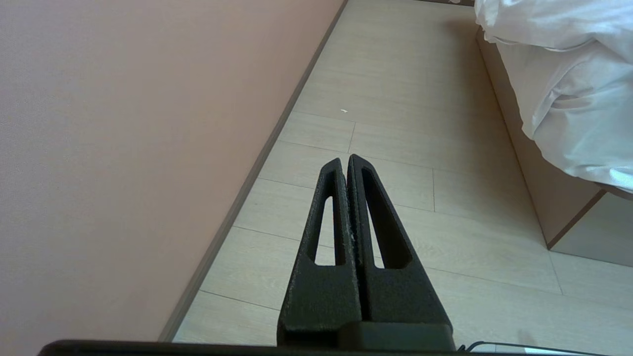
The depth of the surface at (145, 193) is 0.53 m.
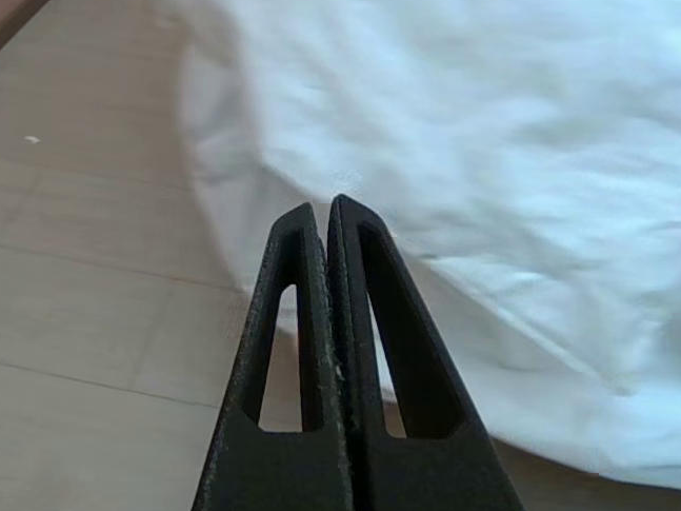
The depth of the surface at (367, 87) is 0.35 m.
